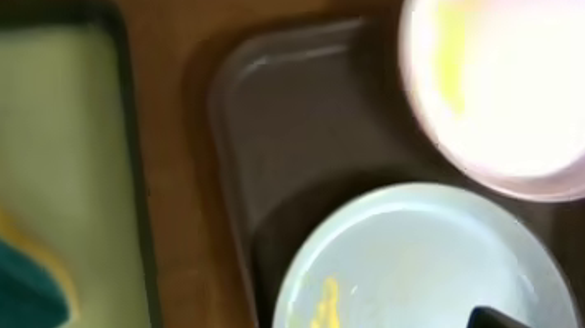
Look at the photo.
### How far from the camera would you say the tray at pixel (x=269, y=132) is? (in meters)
0.347 meters

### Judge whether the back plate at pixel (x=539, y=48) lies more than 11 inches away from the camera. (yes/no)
Yes

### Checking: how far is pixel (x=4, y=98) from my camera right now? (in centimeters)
30.3 centimeters

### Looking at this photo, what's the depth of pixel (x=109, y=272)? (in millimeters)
306 millimeters

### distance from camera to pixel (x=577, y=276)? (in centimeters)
38.7 centimeters

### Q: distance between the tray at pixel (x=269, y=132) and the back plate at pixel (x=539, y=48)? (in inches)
7.8 inches

